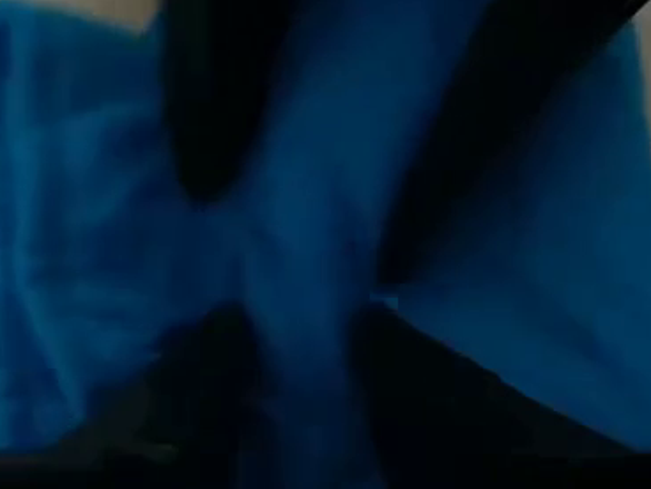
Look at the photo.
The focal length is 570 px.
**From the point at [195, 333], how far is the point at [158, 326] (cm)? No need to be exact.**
2 centimetres

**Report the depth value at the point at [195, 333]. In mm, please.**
90 millimetres

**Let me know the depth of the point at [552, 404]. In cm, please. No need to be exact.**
11 centimetres

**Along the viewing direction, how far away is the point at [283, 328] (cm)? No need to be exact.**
11 centimetres

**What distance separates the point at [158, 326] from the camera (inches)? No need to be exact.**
4 inches

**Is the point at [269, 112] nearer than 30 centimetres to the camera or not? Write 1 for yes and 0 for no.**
1

